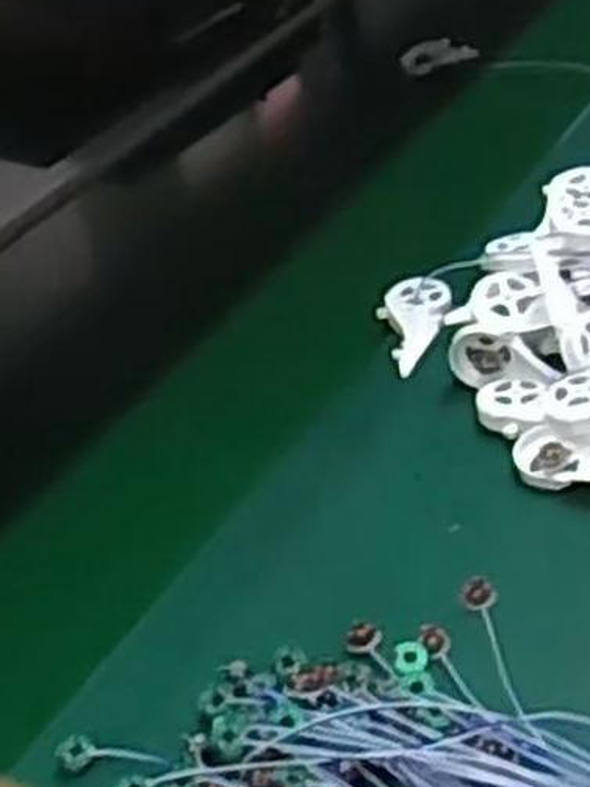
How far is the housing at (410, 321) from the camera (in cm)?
83.0
